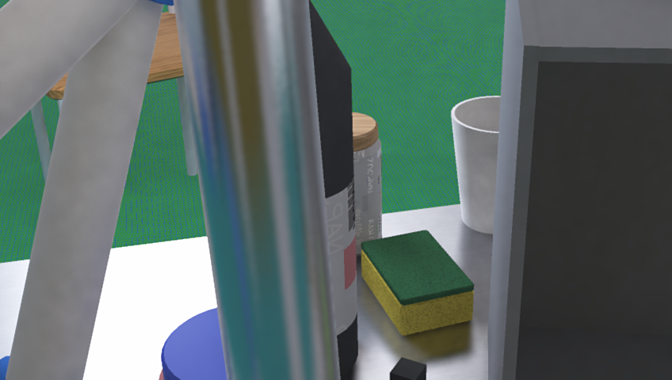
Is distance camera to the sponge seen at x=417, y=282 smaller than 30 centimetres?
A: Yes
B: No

B

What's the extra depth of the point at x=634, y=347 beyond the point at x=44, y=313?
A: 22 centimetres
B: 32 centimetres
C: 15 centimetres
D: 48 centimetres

A

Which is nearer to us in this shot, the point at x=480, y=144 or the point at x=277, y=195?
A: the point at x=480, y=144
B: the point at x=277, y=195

B

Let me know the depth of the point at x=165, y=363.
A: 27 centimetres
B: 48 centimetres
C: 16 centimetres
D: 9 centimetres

B

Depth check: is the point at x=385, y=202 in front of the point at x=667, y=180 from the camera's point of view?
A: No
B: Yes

A

